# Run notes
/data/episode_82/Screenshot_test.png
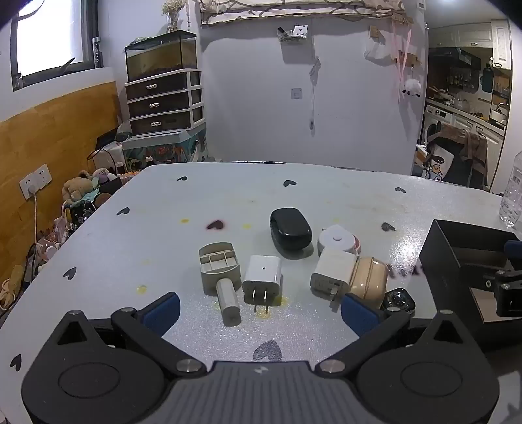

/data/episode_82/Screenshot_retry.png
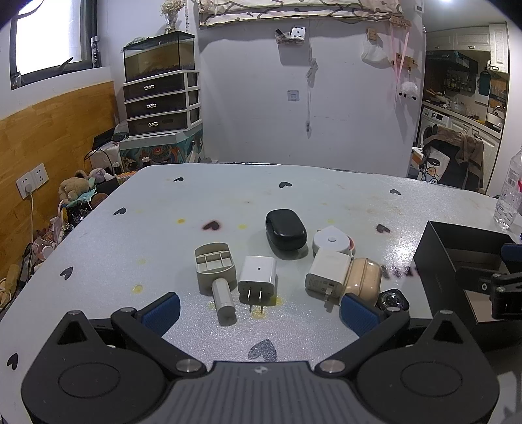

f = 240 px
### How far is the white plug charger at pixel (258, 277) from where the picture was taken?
around 10.6 inches

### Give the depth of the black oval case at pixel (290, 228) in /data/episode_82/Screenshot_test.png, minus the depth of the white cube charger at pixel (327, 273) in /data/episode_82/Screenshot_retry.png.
2.3 inches

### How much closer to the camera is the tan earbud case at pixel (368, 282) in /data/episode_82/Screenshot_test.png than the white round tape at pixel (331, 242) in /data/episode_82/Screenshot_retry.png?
3.4 inches

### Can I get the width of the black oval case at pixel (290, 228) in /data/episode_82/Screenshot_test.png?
around 2.1 inches

